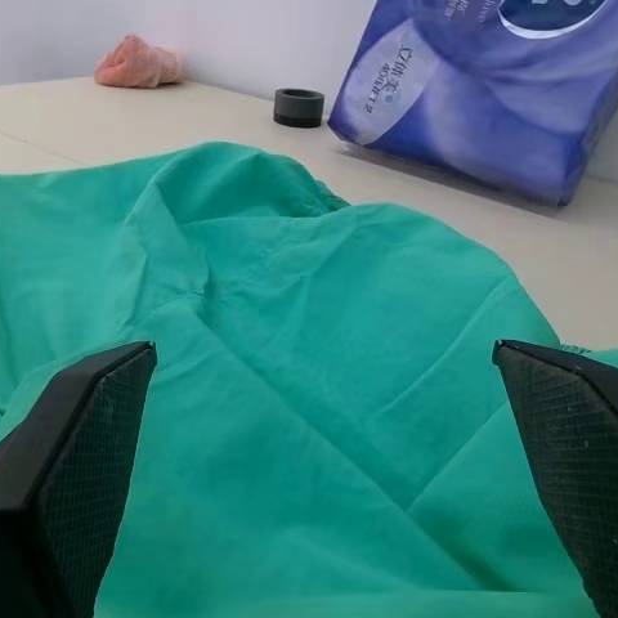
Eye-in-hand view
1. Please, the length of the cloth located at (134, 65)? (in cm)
11.7
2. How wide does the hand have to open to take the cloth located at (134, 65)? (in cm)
6.5
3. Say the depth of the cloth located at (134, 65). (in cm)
71.3
